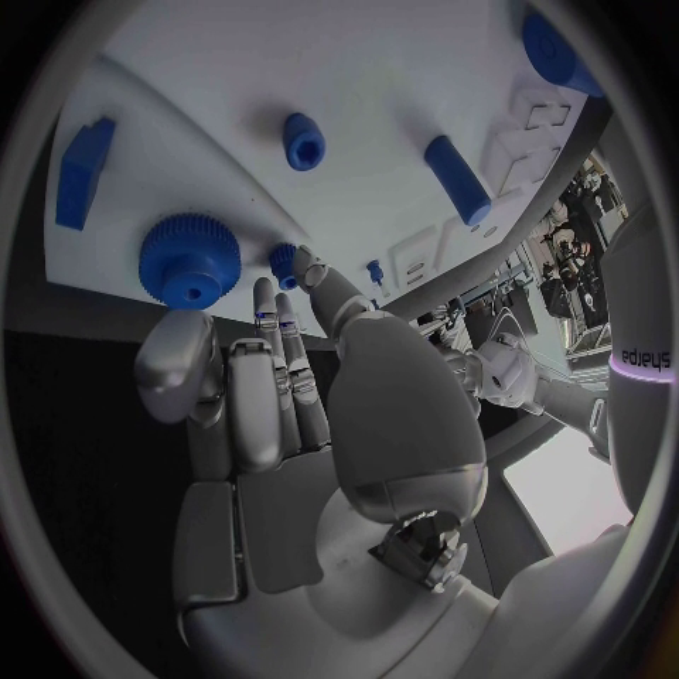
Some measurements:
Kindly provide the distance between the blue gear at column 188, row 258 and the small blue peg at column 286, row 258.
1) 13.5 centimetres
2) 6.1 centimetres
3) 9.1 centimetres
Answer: 2
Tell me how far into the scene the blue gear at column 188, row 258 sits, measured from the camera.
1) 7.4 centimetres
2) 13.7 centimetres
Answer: 1
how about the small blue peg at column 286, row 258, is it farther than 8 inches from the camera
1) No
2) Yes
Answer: 1
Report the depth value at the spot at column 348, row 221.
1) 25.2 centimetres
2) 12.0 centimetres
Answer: 2
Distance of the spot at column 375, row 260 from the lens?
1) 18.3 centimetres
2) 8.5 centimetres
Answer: 1
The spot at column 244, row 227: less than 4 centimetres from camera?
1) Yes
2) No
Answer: 2
